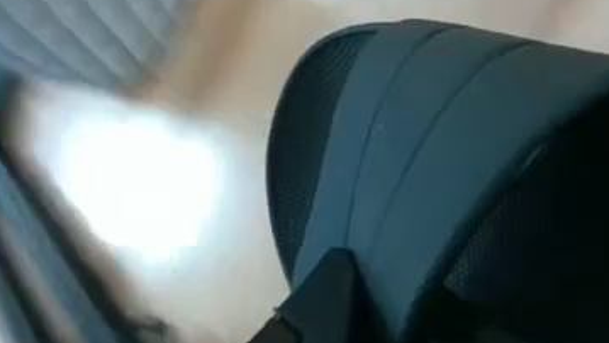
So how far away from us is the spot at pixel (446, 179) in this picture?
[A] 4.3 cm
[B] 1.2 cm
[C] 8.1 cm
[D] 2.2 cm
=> C
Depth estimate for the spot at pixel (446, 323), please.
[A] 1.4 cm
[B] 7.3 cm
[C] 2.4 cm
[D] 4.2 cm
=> B
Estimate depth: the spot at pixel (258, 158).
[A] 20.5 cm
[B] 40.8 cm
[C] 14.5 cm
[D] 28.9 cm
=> D
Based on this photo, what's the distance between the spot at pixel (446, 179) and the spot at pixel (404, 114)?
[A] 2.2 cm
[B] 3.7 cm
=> A
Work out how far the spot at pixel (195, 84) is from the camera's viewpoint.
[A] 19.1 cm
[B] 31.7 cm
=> B
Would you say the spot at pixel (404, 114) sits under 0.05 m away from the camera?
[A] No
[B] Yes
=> A
